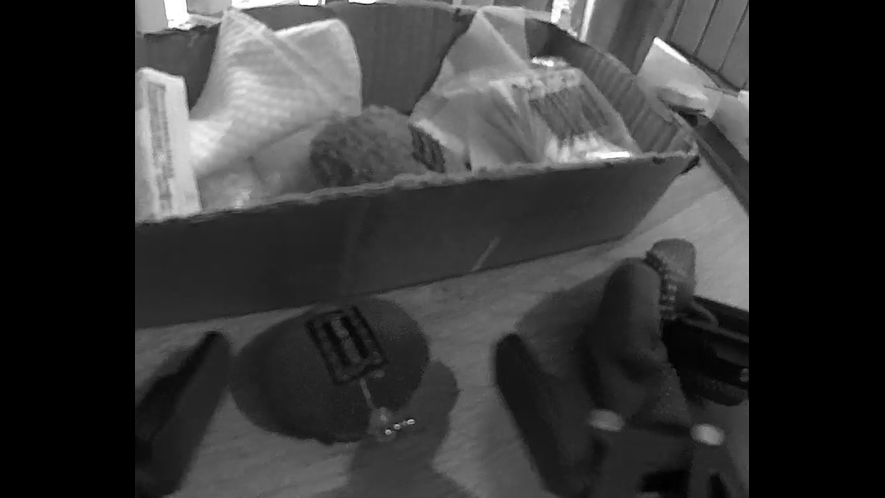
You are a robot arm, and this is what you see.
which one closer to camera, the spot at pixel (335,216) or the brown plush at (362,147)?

The spot at pixel (335,216).

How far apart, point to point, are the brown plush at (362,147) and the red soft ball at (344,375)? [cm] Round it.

7 centimeters.

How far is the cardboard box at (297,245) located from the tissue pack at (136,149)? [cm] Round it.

6 centimeters.

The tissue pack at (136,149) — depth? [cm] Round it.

9 centimeters.

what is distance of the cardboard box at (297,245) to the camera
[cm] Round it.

10 centimeters.

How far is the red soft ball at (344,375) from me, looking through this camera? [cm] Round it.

10 centimeters.

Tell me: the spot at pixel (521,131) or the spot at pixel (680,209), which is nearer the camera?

The spot at pixel (521,131).

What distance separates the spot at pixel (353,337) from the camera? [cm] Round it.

11 centimeters.

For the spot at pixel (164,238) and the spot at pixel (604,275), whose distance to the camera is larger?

The spot at pixel (604,275).

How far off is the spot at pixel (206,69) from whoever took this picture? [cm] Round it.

15 centimeters.

